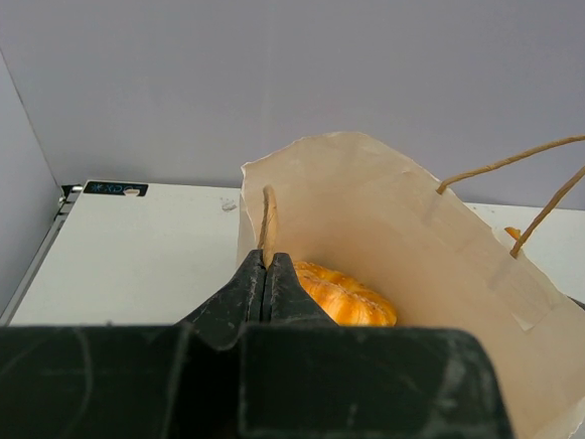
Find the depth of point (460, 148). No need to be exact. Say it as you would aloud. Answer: seven hundred millimetres
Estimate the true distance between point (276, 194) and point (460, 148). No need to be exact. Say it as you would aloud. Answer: four hundred seventy-two millimetres
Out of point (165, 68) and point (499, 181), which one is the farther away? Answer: point (499, 181)
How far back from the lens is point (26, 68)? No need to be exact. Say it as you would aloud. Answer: five hundred seventy-three millimetres
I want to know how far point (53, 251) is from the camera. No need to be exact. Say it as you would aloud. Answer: six hundred five millimetres
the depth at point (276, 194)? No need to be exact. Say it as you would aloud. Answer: three hundred sixty millimetres
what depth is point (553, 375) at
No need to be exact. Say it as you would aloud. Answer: two hundred fifty-four millimetres
